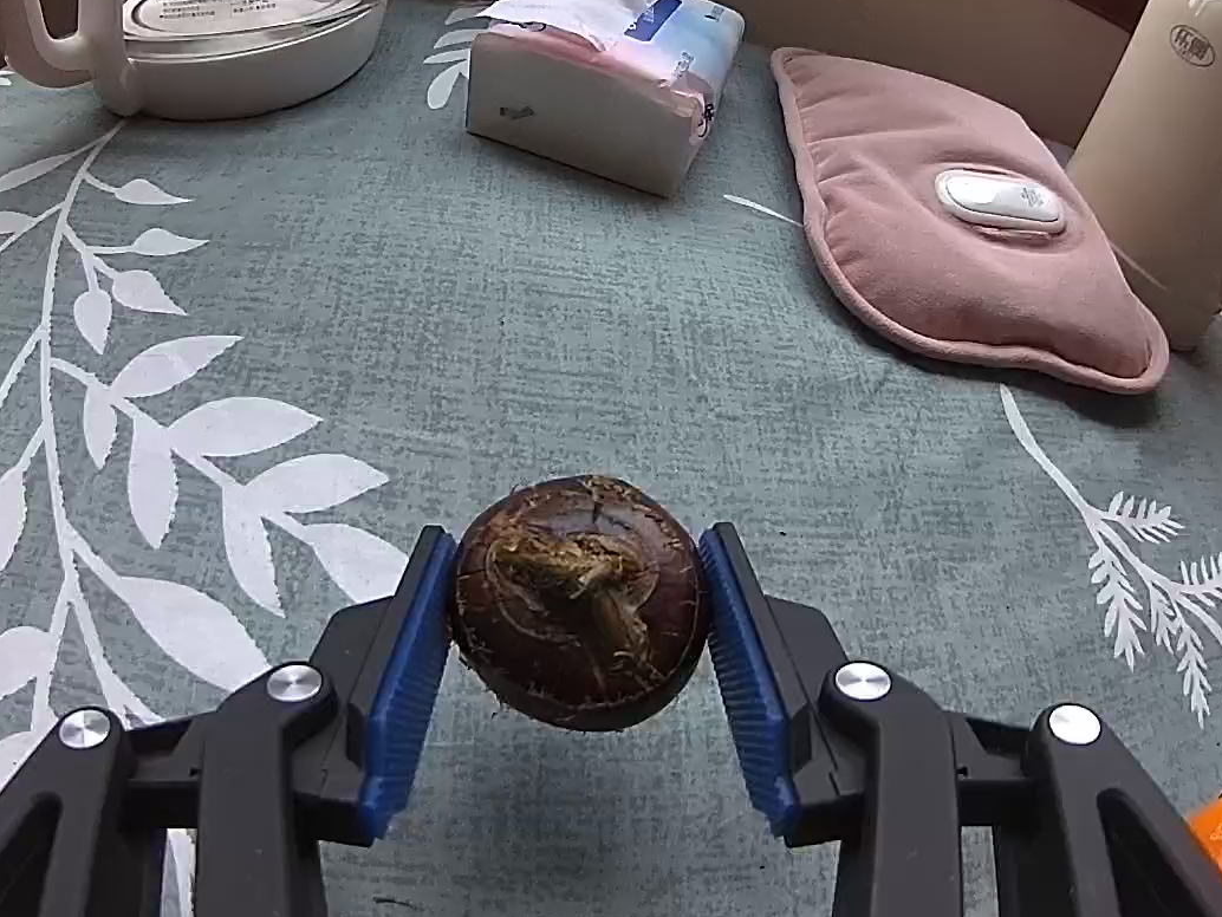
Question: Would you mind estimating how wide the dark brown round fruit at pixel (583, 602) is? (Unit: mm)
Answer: The true width of the dark brown round fruit at pixel (583, 602) is 40 millimeters.

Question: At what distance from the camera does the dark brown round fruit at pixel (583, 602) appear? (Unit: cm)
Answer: From the lens, the dark brown round fruit at pixel (583, 602) is about 10.1 centimeters away.

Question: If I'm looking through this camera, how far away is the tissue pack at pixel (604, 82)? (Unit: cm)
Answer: The camera is separated from the tissue pack at pixel (604, 82) by 25.5 centimeters.

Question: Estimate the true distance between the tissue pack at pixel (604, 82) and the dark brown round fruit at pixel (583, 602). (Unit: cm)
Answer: The straight-line distance between the tissue pack at pixel (604, 82) and the dark brown round fruit at pixel (583, 602) is 20.6 centimeters.

